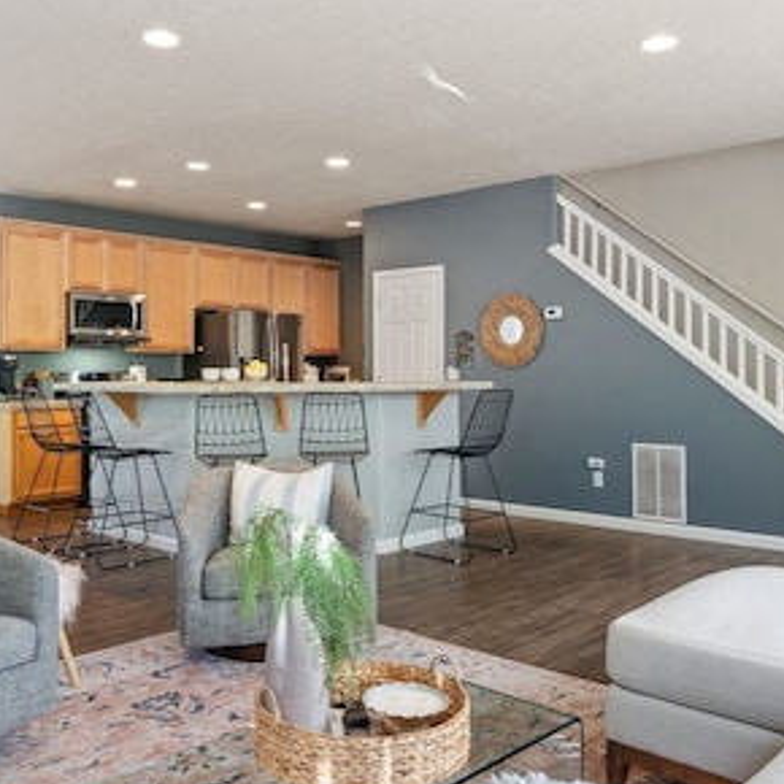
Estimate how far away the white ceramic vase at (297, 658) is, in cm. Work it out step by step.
Edges: (290, 599), (302, 729)
True size ≈ 27.9 cm
Size in pixels = √((302 − 290)² + (729 − 599)²) = 131 px
Focal length ≈ 860 px
Distance from the camera = focal length × true size ÷ size in pixels = 860 × 27.9 ÷ 131 = 183.2 cm
